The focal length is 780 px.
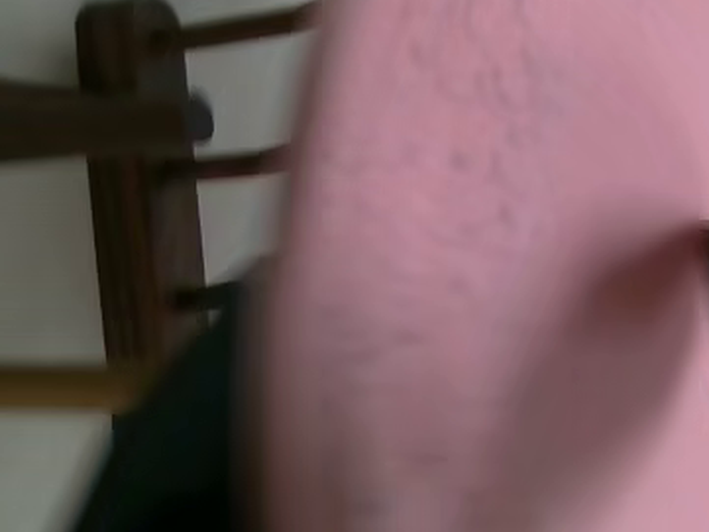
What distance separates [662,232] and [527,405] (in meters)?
0.03

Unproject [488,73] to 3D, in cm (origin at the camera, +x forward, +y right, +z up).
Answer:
(7.7, 1.4, 2.0)

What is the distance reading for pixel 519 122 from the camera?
0.267 ft

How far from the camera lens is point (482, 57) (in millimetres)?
76

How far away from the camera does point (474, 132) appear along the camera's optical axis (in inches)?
3.04

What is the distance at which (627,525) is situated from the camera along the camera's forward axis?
100 millimetres

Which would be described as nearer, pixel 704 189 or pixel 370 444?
pixel 370 444

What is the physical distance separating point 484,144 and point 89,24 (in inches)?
7.24

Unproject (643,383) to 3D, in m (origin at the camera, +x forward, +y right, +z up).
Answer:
(0.099, 0.038, -0.015)

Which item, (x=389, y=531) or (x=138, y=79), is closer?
(x=389, y=531)

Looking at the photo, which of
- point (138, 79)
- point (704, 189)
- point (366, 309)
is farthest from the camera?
point (138, 79)

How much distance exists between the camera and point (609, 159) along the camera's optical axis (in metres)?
0.09

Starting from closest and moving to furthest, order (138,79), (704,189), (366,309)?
(366,309) < (704,189) < (138,79)

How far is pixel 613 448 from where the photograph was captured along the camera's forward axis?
98 millimetres

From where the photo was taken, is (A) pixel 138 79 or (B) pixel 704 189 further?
(A) pixel 138 79

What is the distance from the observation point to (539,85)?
0.08 metres

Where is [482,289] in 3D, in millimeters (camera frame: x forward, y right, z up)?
(81, 13, -2)

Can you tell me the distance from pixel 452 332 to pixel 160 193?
167mm

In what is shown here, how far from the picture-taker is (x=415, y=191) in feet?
0.24

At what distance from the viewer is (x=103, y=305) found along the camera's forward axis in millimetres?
230

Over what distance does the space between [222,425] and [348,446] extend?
1.3 centimetres

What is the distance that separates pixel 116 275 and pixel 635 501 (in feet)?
0.55
